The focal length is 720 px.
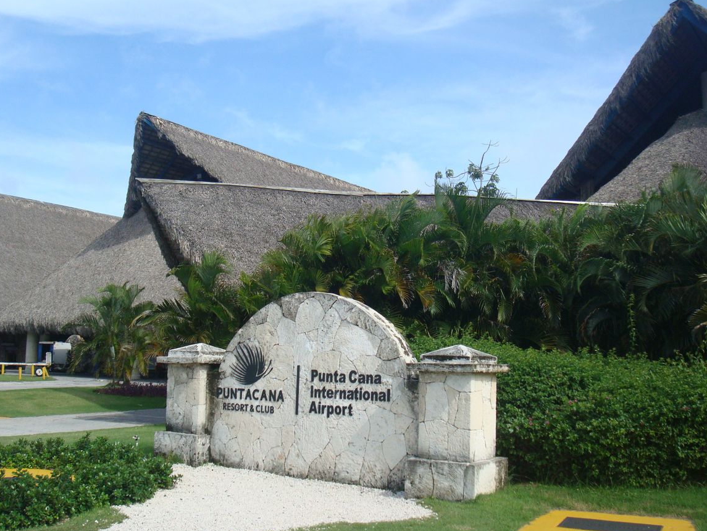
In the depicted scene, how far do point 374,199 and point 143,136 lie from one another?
12.6 m

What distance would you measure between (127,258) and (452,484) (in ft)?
79.6

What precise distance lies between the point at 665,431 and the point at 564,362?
1.38 metres

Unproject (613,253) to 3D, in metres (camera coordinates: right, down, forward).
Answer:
(3.93, -0.18, 10.82)

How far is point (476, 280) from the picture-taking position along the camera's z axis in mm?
11135

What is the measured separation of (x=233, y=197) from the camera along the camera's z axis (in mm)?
16873

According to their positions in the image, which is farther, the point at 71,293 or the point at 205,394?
the point at 71,293

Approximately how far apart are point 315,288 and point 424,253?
1.84 metres

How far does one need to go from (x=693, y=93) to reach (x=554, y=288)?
12182 millimetres

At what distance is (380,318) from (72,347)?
24587 mm

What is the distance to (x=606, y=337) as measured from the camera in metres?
11.2

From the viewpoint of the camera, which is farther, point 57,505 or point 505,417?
point 505,417

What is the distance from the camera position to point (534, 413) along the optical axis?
809cm

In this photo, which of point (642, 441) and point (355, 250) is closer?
point (642, 441)

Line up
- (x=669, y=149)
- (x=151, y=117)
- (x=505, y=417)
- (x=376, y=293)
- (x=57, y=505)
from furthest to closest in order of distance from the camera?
(x=151, y=117) → (x=669, y=149) → (x=376, y=293) → (x=505, y=417) → (x=57, y=505)

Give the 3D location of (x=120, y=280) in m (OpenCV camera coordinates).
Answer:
(-9.21, 0.59, 28.28)

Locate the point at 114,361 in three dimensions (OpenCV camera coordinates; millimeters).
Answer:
(-7389, 2978, 22096)

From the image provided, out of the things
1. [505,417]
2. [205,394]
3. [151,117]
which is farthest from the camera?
[151,117]

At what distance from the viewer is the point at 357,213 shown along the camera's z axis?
42.1 feet

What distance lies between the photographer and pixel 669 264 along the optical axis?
34.0ft

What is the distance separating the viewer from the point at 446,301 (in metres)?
11.4

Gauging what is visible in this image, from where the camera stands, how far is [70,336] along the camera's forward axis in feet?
106

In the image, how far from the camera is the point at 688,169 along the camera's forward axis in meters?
12.1
